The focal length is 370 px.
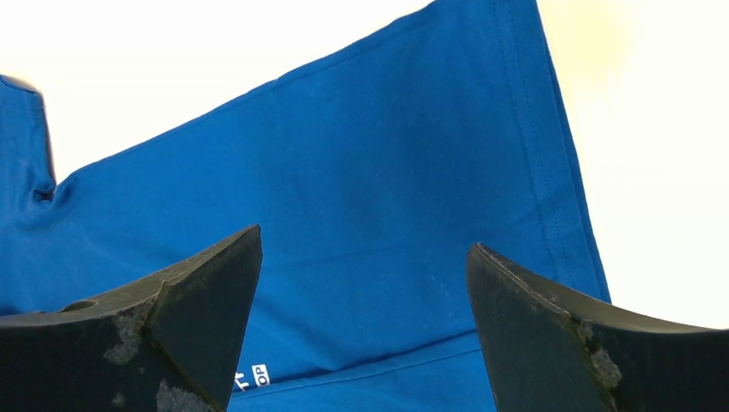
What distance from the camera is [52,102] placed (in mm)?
304

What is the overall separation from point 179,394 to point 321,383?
0.618 ft

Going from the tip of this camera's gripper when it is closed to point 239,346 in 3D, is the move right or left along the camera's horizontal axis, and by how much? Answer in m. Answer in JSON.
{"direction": "left", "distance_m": 0.041}

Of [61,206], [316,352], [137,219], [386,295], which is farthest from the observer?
[61,206]

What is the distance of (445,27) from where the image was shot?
0.190 meters

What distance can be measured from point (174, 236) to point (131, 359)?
0.768 feet

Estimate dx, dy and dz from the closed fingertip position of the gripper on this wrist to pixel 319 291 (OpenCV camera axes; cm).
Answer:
(-2.8, 3.9, 9.6)

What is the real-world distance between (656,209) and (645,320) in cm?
13.2

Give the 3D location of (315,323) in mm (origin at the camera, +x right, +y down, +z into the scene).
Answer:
(-34, 78, 250)

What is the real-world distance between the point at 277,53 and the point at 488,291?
7.35 inches

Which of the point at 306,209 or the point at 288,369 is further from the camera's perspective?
the point at 288,369

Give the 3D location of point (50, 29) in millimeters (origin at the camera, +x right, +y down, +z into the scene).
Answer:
(-249, -140, 290)

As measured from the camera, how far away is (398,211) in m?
0.217

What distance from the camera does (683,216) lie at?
171mm

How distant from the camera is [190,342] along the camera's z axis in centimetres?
9.2

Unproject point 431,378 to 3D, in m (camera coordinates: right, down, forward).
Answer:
(0.040, 0.105, 0.228)

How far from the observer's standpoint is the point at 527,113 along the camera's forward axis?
185mm

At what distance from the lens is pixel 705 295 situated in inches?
6.81

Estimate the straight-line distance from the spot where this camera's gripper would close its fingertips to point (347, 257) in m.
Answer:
0.086

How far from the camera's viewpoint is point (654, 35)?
0.535 feet

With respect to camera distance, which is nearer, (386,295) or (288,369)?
(386,295)

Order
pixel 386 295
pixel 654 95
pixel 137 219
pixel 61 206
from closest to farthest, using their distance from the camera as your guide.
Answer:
pixel 654 95 → pixel 386 295 → pixel 137 219 → pixel 61 206

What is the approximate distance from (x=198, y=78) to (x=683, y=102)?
272 mm

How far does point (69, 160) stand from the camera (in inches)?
12.14

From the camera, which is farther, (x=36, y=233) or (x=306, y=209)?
(x=36, y=233)

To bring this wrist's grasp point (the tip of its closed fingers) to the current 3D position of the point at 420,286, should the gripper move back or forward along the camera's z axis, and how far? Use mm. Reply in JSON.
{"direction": "forward", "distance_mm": 71}

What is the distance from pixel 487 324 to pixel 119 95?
0.300 m
